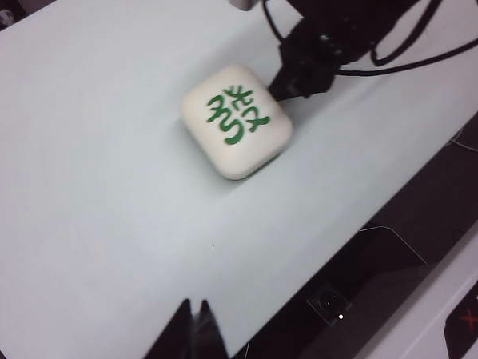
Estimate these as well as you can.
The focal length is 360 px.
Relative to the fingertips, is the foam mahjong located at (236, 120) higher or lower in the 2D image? higher
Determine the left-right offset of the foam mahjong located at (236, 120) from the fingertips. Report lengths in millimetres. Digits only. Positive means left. -14
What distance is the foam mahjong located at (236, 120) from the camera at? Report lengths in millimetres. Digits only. 373
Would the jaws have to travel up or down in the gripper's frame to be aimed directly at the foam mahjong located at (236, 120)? down
